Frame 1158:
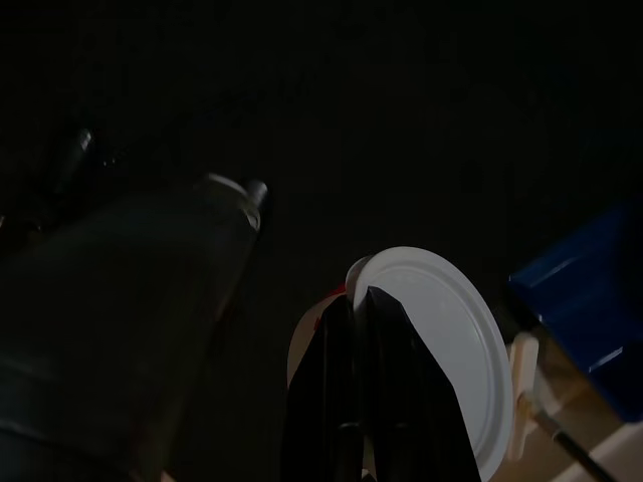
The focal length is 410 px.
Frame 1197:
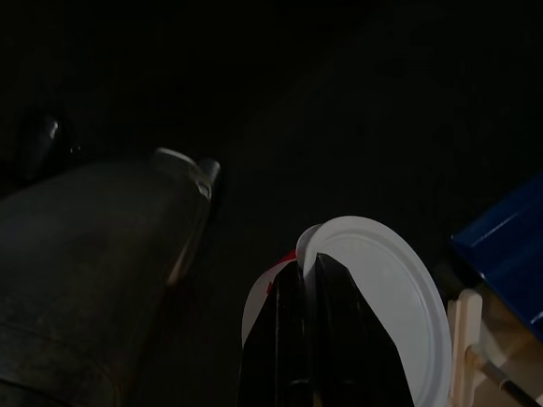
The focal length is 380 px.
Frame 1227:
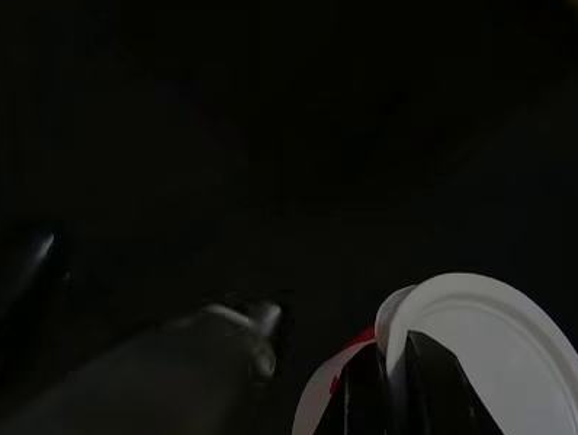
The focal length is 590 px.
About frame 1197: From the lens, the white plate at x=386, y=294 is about 0.14 m away.
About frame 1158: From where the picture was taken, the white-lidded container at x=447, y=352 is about 0.13 m away.
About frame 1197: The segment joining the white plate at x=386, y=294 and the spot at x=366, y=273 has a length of 0.01 m.
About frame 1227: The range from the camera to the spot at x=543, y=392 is 0.13 m.
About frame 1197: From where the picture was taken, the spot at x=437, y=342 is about 0.14 m away.
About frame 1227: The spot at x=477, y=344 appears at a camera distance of 0.13 m.
